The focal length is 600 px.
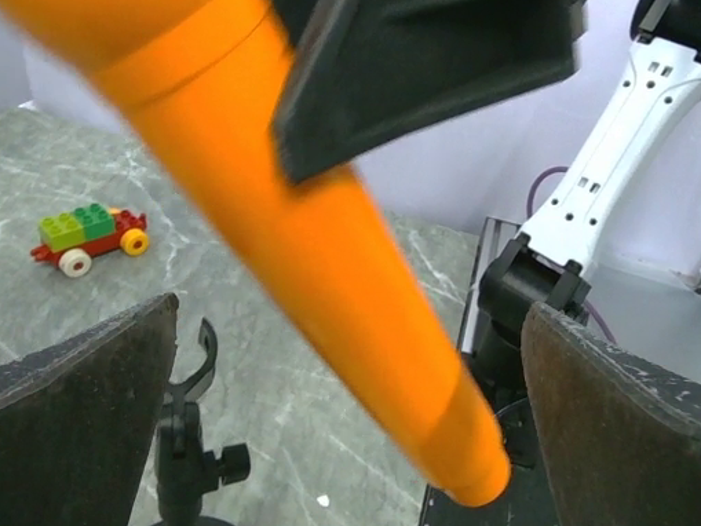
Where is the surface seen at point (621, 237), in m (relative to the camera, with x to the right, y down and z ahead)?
(0.355, -0.033, 0.763)

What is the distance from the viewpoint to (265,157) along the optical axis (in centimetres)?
10.8

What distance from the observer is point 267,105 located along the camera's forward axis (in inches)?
4.15

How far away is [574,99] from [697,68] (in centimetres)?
25.1

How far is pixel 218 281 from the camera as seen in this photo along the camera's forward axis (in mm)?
632

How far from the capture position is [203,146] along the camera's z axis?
105 mm

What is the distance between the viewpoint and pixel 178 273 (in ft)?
2.08

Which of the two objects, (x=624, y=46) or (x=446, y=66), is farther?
(x=624, y=46)

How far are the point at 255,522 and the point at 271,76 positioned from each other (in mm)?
396

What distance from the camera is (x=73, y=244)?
1.964 ft

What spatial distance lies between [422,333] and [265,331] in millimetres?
457

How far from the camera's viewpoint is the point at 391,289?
13.1 centimetres

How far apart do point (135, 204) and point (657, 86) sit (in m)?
0.57

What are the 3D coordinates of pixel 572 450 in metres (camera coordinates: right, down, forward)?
(0.042, 0.035, 0.111)

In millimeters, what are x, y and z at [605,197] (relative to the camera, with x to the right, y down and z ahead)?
(200, -51, 458)

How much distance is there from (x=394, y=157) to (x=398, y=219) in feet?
0.28

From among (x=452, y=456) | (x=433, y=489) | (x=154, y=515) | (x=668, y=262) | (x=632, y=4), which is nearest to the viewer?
(x=452, y=456)

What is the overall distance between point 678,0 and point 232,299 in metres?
0.47

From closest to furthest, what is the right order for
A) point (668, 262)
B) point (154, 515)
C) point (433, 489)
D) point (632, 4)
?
point (154, 515) < point (433, 489) < point (632, 4) < point (668, 262)

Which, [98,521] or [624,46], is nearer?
[98,521]

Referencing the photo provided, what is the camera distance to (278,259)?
117 mm

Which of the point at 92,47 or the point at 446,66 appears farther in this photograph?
the point at 446,66

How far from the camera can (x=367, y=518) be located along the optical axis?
44.5 cm
